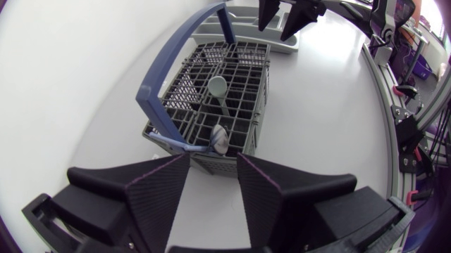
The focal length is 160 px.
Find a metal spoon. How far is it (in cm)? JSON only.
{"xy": [219, 137], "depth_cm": 15.6}
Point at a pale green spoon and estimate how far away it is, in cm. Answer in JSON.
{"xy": [217, 86], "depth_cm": 20.2}
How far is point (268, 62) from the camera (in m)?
0.232
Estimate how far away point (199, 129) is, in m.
0.190
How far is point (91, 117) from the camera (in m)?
0.473
